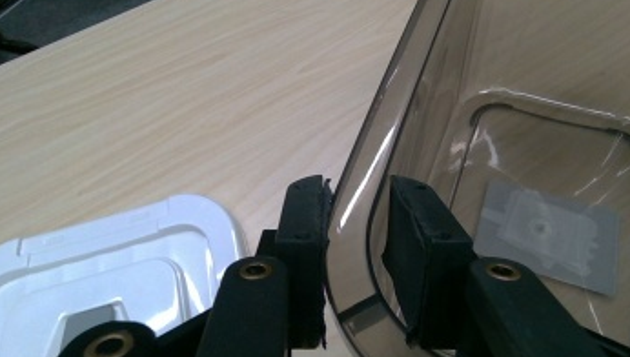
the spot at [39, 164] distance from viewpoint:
11.2 in
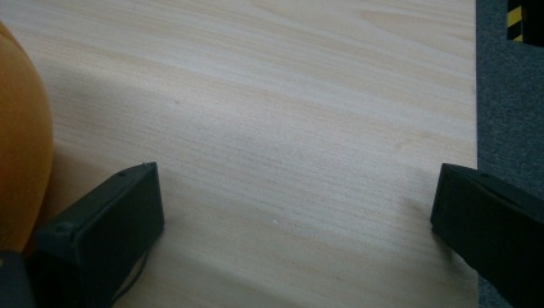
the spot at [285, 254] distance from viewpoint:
3.7 in
